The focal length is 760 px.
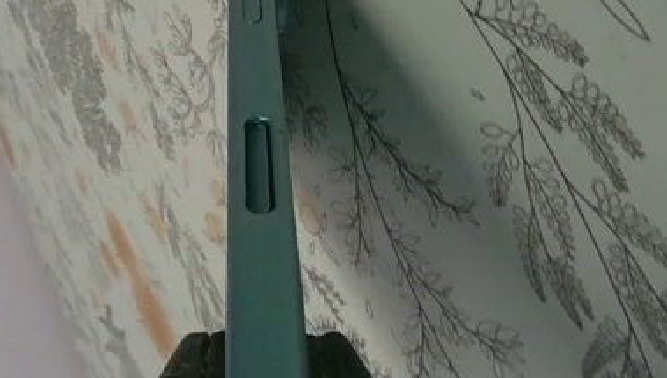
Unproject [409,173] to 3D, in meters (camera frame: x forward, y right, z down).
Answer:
(0.162, 0.015, -0.004)

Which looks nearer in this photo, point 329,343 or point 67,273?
point 329,343

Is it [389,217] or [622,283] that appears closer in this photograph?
[622,283]

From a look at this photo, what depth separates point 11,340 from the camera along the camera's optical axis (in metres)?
0.587

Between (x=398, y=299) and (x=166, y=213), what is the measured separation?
143 millimetres

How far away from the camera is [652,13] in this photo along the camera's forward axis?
105 millimetres

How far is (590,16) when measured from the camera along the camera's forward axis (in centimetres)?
11.2

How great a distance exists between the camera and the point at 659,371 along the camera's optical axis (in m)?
0.130

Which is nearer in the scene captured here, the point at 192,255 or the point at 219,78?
the point at 219,78

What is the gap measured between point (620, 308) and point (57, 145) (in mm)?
351

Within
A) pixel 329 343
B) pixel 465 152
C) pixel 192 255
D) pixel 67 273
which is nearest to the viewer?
pixel 329 343

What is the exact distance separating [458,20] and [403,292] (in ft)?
0.235

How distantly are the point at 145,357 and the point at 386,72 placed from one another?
30.7 centimetres

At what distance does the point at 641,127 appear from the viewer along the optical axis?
0.372ft

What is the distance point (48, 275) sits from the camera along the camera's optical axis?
603mm

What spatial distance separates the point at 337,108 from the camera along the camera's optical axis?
0.574ft

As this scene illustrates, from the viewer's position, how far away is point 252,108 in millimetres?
107

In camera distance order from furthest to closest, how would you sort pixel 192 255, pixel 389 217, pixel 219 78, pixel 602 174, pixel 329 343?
pixel 192 255, pixel 219 78, pixel 389 217, pixel 602 174, pixel 329 343

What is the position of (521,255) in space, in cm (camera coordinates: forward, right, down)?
(14.5, 3.4, 1.2)

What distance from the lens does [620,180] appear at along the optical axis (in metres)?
0.120

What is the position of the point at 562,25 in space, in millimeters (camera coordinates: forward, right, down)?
(117, 34, -25)

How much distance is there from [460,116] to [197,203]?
145 mm

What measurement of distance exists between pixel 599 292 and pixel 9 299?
0.549 metres
